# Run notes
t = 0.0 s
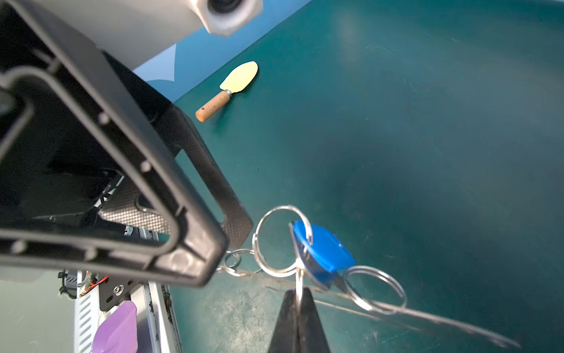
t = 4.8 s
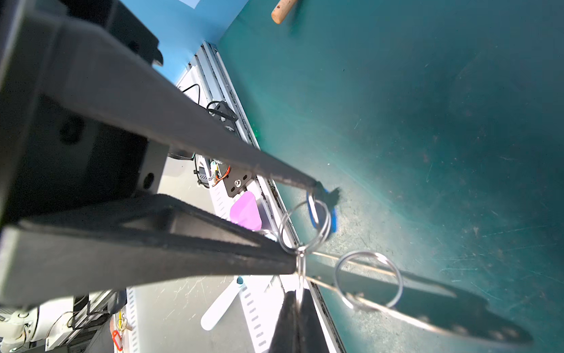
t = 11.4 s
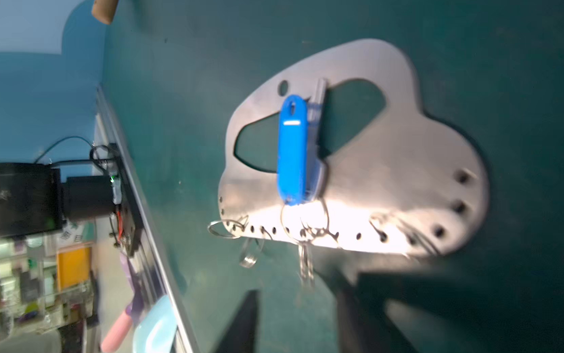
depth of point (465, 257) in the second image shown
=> 22.2 cm
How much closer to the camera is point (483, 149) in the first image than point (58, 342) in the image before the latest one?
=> 48.6 cm
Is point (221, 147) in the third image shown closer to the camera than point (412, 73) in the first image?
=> Yes
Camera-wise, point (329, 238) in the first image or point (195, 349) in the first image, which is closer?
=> Point (329, 238) in the first image
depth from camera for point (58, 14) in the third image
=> 45.5 cm
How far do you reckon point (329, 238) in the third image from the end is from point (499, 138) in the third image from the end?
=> 29.3 cm
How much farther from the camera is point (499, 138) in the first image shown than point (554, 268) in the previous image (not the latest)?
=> 8.0 cm
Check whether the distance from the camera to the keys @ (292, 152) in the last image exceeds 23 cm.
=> No
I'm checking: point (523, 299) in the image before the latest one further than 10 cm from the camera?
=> Yes
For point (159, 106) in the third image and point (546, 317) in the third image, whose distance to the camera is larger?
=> Point (159, 106) in the third image
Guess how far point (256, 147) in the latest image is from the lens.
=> 14.3 cm
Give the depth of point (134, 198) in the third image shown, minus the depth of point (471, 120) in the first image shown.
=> 6.3 cm
